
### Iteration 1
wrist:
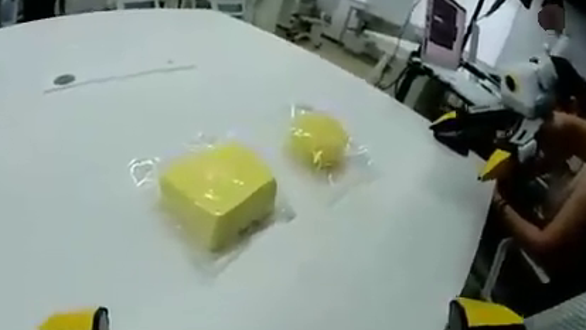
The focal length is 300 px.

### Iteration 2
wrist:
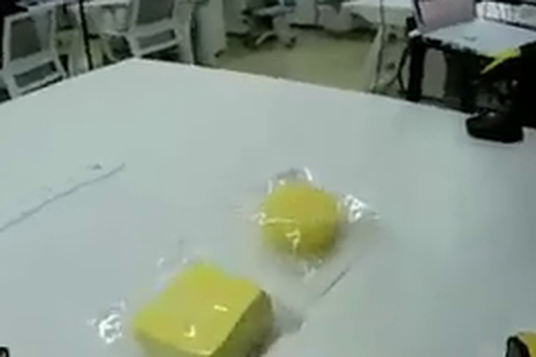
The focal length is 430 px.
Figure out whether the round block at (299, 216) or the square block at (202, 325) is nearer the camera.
The square block

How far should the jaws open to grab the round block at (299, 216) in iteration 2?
0.084 m

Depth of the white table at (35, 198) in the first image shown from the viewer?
0.216 m

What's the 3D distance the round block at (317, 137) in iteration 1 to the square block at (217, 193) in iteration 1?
0.167 m

